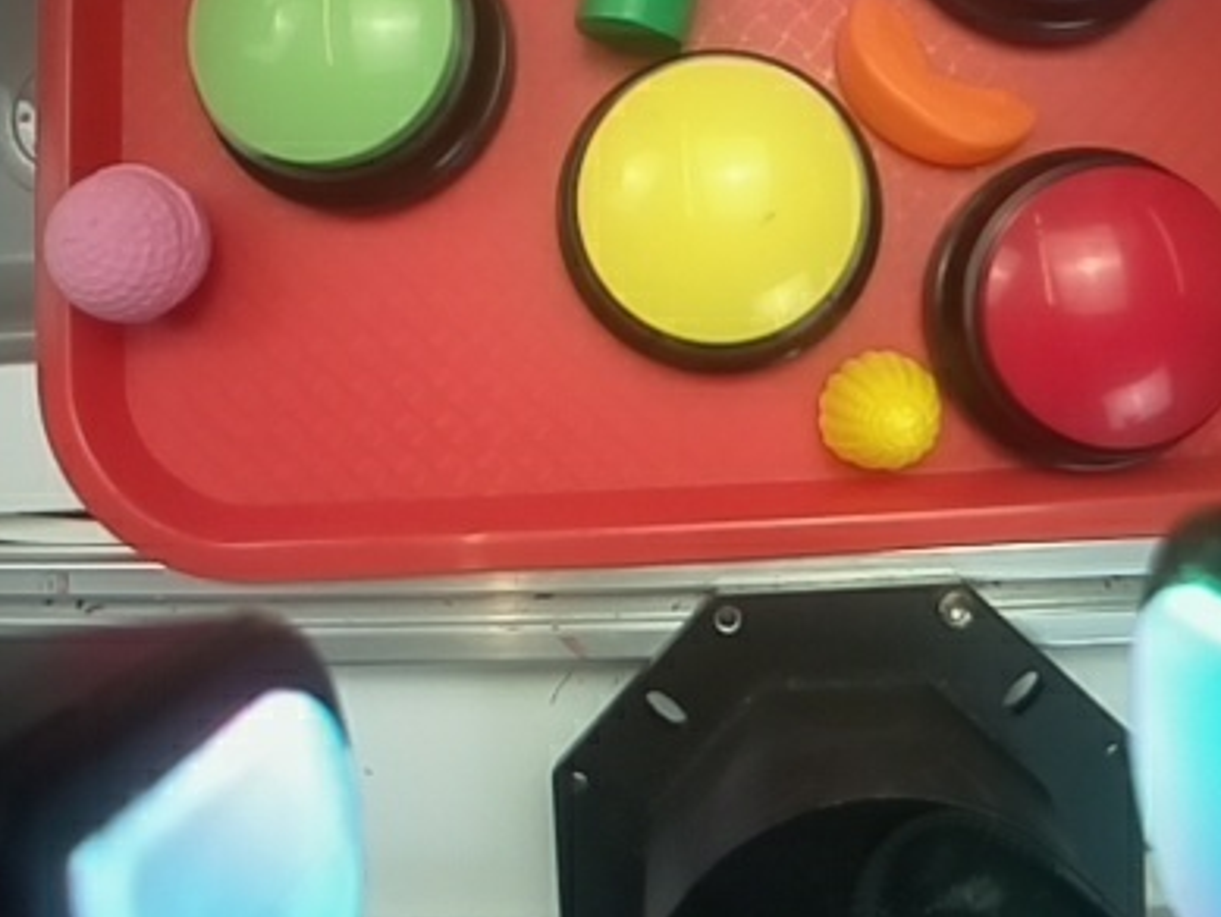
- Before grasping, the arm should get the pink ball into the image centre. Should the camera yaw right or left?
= left
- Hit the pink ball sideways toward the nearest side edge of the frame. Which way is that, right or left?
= left
